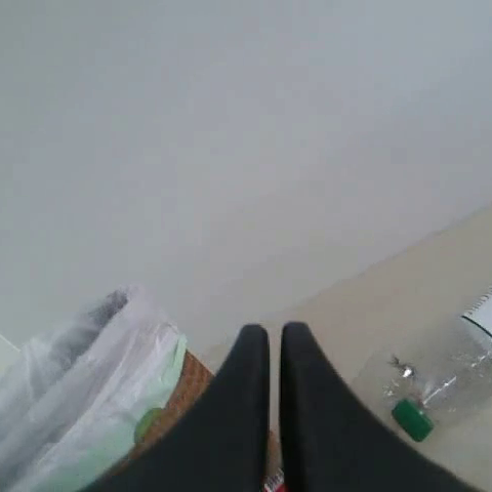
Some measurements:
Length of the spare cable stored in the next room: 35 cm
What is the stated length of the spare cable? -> 35 cm
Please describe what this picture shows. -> The picture shows dark gripper fingers in front of a tan surface that holds a clear plastic bottle with a green cap and a brown container partly covered by a translucent plastic bag, with a plain pale wall behind.
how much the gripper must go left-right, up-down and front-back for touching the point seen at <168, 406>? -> Left 9.2 cm, down 24.2 cm and forward 27.2 cm.
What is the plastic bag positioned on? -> The plastic bag is on a brown container.
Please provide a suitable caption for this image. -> A robot gripper faces a tabletop with a bottle and a bagged container.
